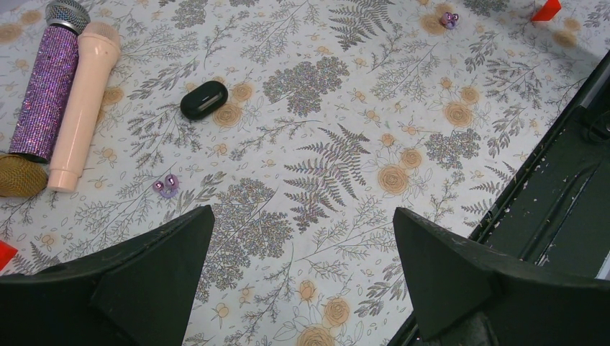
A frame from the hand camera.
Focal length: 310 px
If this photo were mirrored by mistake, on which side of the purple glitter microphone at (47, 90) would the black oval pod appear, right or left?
Left
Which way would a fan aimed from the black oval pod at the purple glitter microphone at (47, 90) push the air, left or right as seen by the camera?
Left
